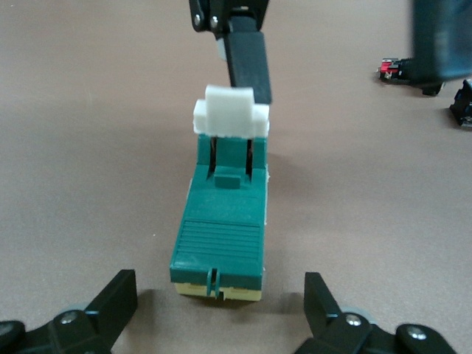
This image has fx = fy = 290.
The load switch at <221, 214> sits 46 mm from the gripper's fingertips.
